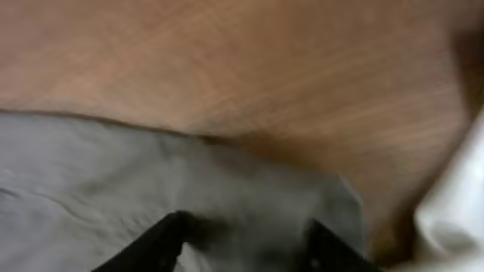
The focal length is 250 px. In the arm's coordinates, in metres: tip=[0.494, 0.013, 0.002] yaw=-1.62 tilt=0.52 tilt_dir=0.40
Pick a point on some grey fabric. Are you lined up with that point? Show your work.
Grey fabric: at (151, 181)
Going straight down, the gripper lands at: (243, 219)
Error right in the image ~ -0.047 m
Error up in the image ~ 0.013 m
Image right, in the arm's axes = (cos(yaw), sin(yaw)) = (cos(-1.62), sin(-1.62)) = (-0.049, -0.999)
Image up, in the arm's axes = (-sin(yaw), cos(yaw)) = (0.999, -0.049)
Move = error right * image right + error up * image up = -0.047 * (-0.049, -0.999) + 0.013 * (0.999, -0.049) = (0.015, 0.046) m
Goal = tip + move = (0.494, 0.013) + (0.015, 0.046) = (0.509, 0.059) m
Length of the move = sqrt(0.015**2 + 0.046**2) = 0.048 m
Lined up (within 0.02 m)? 0.048 >= 0.02, so no
